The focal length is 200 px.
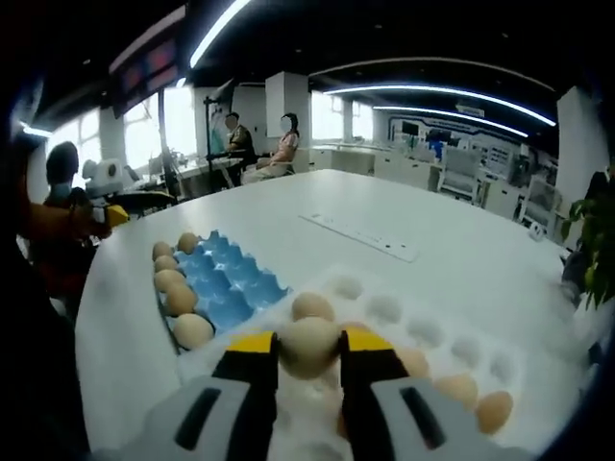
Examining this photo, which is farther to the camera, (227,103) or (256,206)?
(227,103)

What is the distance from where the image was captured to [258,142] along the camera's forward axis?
4475mm

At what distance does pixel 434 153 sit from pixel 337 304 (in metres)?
2.631

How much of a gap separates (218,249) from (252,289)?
0.133 meters

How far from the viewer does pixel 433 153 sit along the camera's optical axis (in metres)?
2.031

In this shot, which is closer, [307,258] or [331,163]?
[307,258]

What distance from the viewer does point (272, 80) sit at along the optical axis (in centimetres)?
343.0

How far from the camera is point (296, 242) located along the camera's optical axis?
380mm

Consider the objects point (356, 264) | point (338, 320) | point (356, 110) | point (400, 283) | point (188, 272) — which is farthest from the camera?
point (356, 110)

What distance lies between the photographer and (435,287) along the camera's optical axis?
254 mm

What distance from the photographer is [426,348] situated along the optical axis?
0.466 ft

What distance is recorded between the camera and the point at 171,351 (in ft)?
0.526

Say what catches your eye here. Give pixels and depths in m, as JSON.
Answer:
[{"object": "pale egg", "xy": [308, 345], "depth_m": 0.102}, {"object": "white tray", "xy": [384, 307], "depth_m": 0.195}, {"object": "blue egg tray", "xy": [226, 283], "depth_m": 0.236}]

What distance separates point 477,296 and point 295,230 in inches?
14.48

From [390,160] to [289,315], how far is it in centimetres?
259.0

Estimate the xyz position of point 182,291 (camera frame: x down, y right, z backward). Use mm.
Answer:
(59, -139, -181)

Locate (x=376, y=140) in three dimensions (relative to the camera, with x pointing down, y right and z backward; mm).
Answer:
(-3317, 2254, -6102)

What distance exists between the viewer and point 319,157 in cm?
319.1
